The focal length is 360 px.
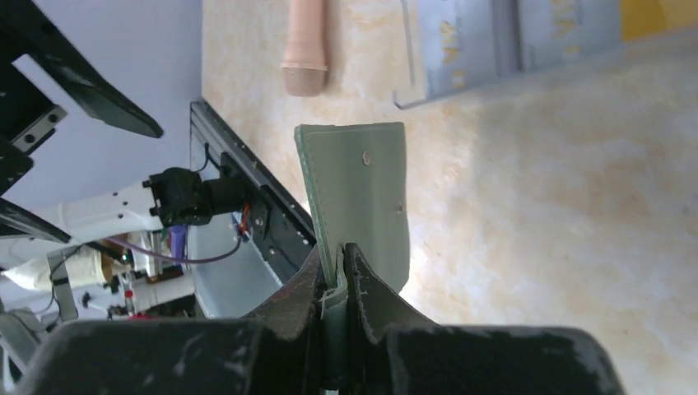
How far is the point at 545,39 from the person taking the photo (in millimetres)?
212

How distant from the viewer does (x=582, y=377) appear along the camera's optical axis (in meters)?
0.030

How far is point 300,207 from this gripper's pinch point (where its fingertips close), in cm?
35.7

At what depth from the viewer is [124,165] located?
0.790 meters

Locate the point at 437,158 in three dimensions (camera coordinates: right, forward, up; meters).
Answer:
(0.074, 0.301, 0.035)

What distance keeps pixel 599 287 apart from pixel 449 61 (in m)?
0.173

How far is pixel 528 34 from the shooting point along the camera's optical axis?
218 mm

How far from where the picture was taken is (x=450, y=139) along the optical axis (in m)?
0.287

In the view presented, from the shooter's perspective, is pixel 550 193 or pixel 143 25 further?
pixel 143 25

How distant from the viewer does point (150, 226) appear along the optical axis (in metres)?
0.517

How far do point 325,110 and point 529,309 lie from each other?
0.287m

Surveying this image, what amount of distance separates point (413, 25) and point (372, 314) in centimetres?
28.1

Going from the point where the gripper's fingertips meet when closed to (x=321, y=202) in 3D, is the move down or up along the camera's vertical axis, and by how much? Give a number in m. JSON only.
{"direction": "up", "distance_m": 0.020}

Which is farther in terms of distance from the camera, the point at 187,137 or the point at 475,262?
the point at 187,137

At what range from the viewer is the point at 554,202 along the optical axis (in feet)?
0.764

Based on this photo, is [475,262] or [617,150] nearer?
[617,150]

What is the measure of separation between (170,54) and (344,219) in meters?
0.757

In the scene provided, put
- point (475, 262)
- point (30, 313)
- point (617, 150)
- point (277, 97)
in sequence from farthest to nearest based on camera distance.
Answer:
point (30, 313), point (277, 97), point (475, 262), point (617, 150)

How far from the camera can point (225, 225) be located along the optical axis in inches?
29.40

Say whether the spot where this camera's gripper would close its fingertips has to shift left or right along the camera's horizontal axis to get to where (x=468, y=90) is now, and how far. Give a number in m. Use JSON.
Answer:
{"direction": "right", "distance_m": 0.081}

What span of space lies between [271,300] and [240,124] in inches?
22.53

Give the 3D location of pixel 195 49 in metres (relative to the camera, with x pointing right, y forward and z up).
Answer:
(-0.325, 0.747, 0.318)

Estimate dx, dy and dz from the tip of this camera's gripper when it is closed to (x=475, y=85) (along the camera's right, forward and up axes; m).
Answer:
(0.084, 0.076, 0.093)

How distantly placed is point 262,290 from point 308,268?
57.5 centimetres

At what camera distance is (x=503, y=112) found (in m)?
0.249

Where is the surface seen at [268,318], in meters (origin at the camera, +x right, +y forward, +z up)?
(-0.017, 0.074, -0.024)

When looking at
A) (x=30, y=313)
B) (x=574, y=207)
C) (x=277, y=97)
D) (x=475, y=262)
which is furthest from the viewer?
(x=30, y=313)
